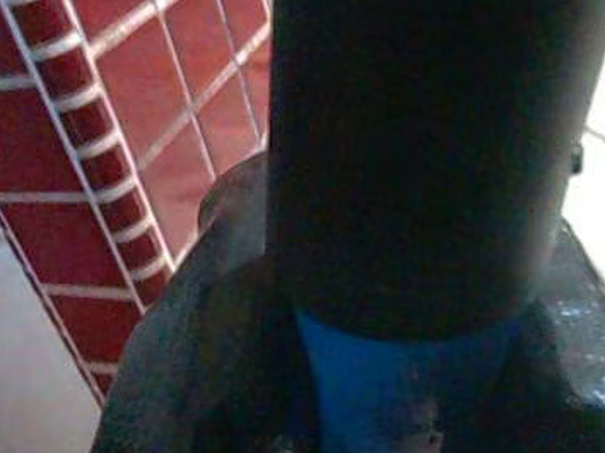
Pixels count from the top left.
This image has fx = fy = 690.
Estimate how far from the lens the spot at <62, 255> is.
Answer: 0.28 m.
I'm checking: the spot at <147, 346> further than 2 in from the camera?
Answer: Yes.
